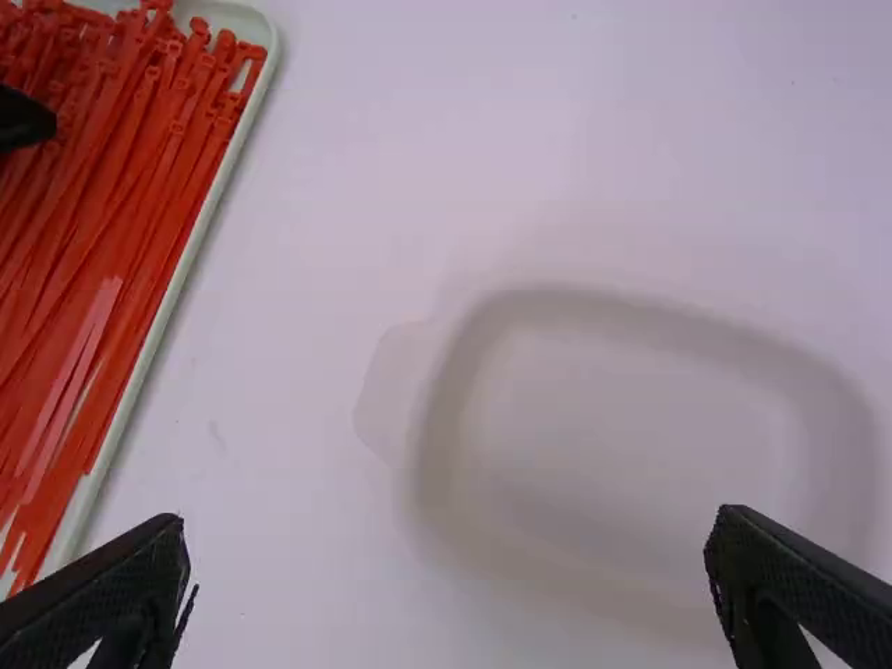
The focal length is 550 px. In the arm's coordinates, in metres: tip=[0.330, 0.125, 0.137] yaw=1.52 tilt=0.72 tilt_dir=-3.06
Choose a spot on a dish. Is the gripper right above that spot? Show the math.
Dish: pixel (627, 432)
Going straight down, the gripper lands at: (494, 507)
Offset right in the image ≈ 0.064 m
Offset up in the image ≈ 0.033 m
Image right, in the arm's axes = (cos(yaw), sin(yaw)) = (cos(1.52), sin(1.52)) = (0.051, 0.999)
Image up, in the arm's axes = (-sin(yaw), cos(yaw)) = (-0.999, 0.051)
Move = offset right · image right + offset up · image up = 0.064 · (0.051, 0.999) + 0.033 · (-0.999, 0.051) = (-0.030, 0.066) m
Target = tip + move = (0.330, 0.125) + (-0.030, 0.066) = (0.300, 0.191) m
Length of the move = √((-0.030)² + 0.066²) = 0.072 m
Lined up (within 0.02 m)? 0.072 ≥ 0.02, so no
